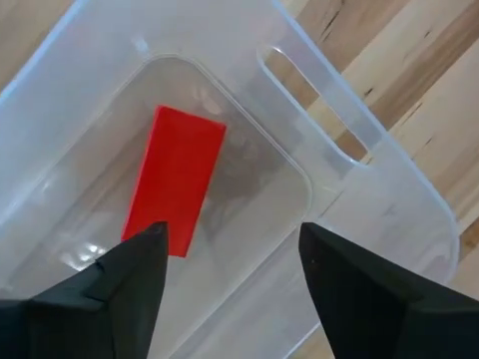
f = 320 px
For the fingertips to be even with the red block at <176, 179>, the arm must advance 3.3 cm.
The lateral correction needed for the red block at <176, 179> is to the left.
